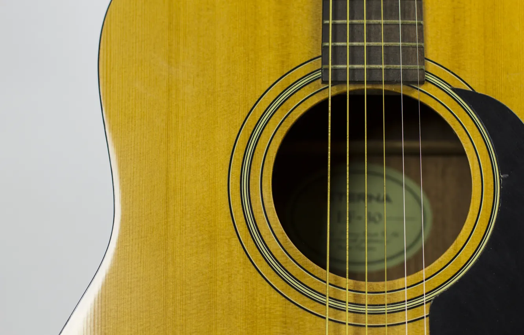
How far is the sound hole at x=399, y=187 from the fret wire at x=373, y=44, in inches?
4.5in
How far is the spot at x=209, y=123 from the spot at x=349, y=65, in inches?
2.8in
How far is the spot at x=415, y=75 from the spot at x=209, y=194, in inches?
4.4in
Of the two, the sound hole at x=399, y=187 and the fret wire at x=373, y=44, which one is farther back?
the sound hole
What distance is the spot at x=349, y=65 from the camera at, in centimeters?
34.0cm
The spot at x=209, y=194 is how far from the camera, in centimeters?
33.2cm
